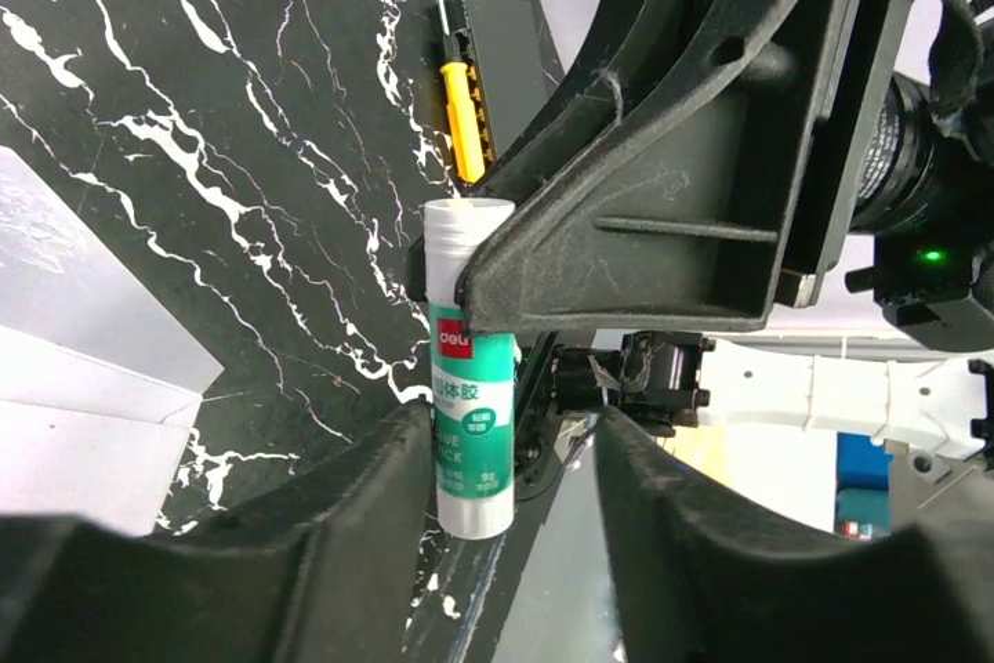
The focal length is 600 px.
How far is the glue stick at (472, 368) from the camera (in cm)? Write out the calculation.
Physical size ≈ 1.8 cm
Opposite edges: (432, 369), (514, 368)
Size in the image = √((514 − 432)² + (369 − 368)²) = 82 px
Distance = focal length × physical size ÷ size in the image = 600 × 1.8 ÷ 82 = 13.2 cm
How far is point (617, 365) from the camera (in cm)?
53.5
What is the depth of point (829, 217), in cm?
15.0
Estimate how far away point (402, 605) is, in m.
0.104
